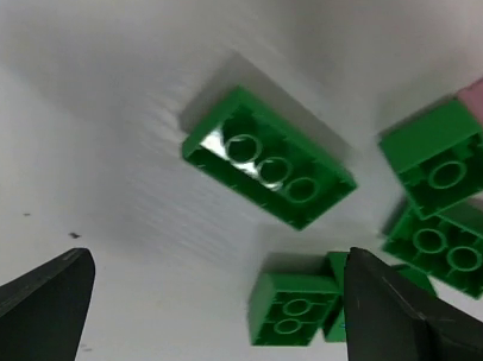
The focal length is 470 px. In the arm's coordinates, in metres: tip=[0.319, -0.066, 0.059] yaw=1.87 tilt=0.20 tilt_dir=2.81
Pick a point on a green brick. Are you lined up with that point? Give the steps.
Green brick: at (242, 145)
Going straight down, the gripper lands at: (191, 173)
Offset right in the image ≈ 0.018 m
Offset up in the image ≈ 0.018 m
Image right, in the arm's axes = (cos(yaw), sin(yaw)) = (cos(1.87), sin(1.87)) = (-0.295, 0.956)
Image up, in the arm's axes = (-sin(yaw), cos(yaw)) = (-0.956, -0.295)
Move = offset right × image right + offset up × image up = 0.018 × (-0.295, 0.956) + 0.018 × (-0.956, -0.295) = (-0.023, 0.012) m
New position = tip + move = (0.319, -0.066) + (-0.023, 0.012) = (0.296, -0.054) m
Distance to move = √((-0.023)² + 0.012²) = 0.026 m
Lined up (within 0.02 m)? 0.026 ≥ 0.02, so no
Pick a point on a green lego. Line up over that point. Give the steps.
Green lego: at (289, 305)
Going straight down, the gripper lands at: (191, 173)
Offset right in the image ≈ 0.044 m
Offset up in the image ≈ -0.072 m
Image right, in the arm's axes = (cos(yaw), sin(yaw)) = (cos(1.87), sin(1.87)) = (-0.295, 0.956)
Image up, in the arm's axes = (-sin(yaw), cos(yaw)) = (-0.956, -0.295)
Move = offset right × image right + offset up × image up = 0.044 × (-0.295, 0.956) + (-0.072) × (-0.956, -0.295) = (0.056, 0.063) m
New position = tip + move = (0.319, -0.066) + (0.056, 0.063) = (0.375, -0.003) m
Distance to move = √(0.056² + 0.063²) = 0.084 m
Lined up to begin with (within 0.02 m)? 0.084 ≥ 0.02, so no
